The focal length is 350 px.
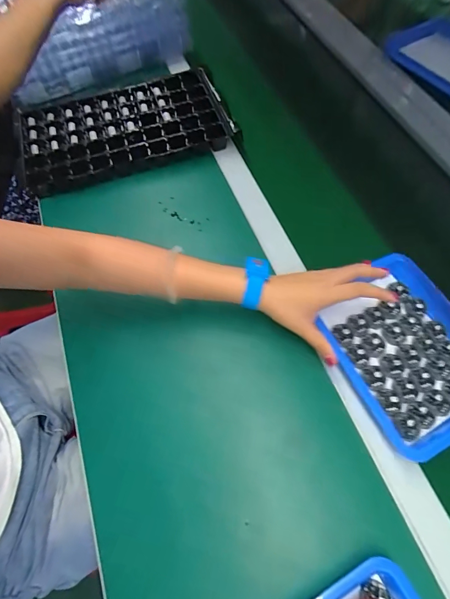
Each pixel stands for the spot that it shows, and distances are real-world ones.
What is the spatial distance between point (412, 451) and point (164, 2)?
80.2 cm

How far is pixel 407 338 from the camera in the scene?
0.431 m

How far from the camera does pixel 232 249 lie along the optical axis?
0.519 m

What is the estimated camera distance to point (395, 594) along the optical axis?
1.020 ft

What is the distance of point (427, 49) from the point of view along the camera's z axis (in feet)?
2.449

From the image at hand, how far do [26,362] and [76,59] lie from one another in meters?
0.545

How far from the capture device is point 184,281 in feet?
1.302

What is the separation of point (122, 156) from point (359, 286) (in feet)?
1.390

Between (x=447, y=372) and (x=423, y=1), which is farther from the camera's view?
(x=423, y=1)

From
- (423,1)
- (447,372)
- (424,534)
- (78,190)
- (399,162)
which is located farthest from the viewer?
(399,162)

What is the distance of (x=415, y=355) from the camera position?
41.7 centimetres

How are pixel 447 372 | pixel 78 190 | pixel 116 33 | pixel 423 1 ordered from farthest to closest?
pixel 423 1 > pixel 116 33 > pixel 78 190 > pixel 447 372

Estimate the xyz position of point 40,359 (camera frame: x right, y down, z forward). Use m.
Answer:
(-0.278, 0.091, 0.527)

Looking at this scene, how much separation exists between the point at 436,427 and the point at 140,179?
1.738ft

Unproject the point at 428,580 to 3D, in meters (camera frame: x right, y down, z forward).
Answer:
(0.186, 0.257, 0.320)

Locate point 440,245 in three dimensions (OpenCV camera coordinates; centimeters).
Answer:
(64.2, -16.0, 104.5)

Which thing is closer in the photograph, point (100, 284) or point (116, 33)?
point (100, 284)

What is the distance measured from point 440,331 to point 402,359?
0.066 meters

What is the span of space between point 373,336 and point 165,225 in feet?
1.104

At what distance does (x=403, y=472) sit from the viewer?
0.368 m

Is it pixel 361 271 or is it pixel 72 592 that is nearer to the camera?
pixel 361 271

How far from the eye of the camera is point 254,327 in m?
0.447

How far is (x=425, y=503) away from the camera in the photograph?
1.169 feet
